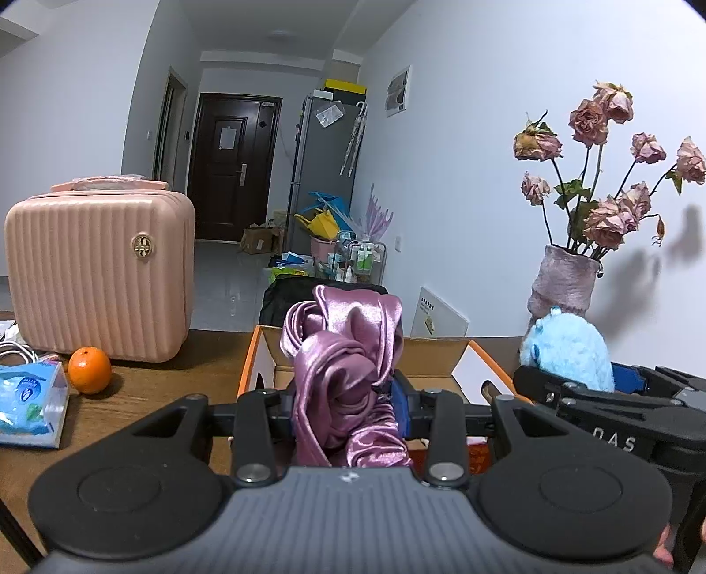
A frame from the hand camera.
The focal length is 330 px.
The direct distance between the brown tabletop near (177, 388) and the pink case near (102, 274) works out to 18.0 cm.
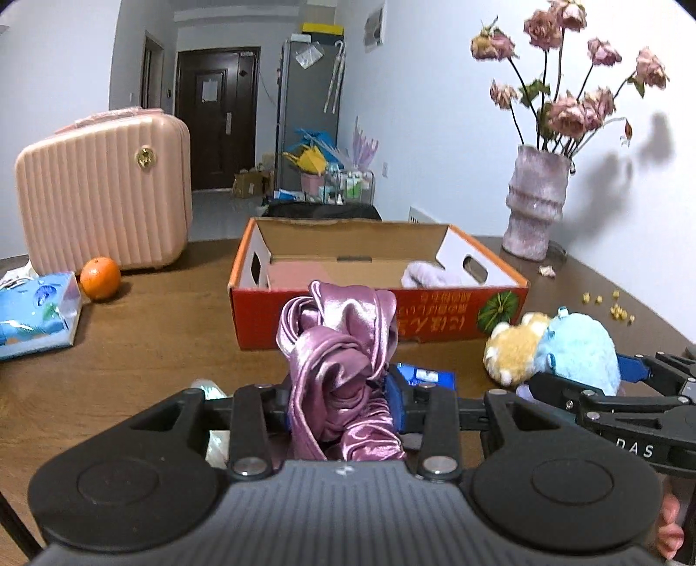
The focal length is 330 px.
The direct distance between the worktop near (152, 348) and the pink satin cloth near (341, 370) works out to 27.5 cm.
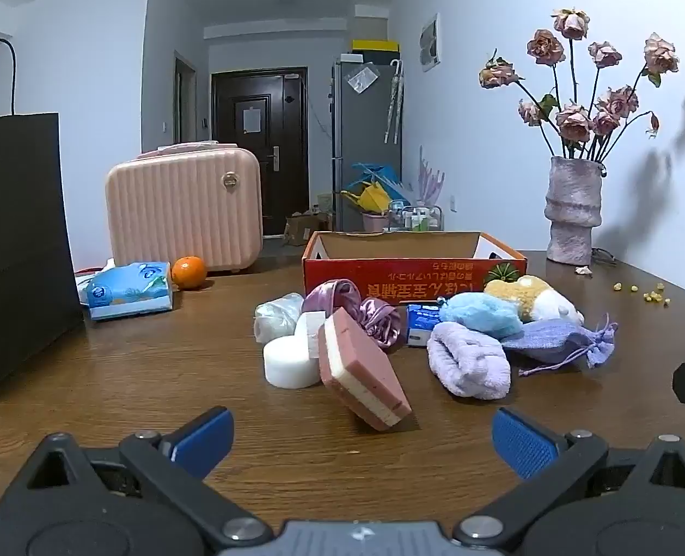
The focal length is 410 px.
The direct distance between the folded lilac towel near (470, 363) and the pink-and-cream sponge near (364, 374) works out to 10.3 cm.
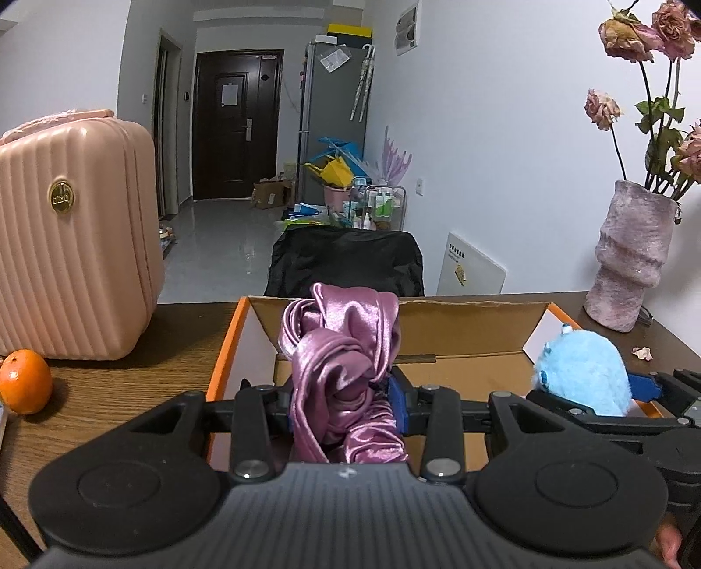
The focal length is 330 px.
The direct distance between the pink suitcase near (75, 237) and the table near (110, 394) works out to 14.7 cm.
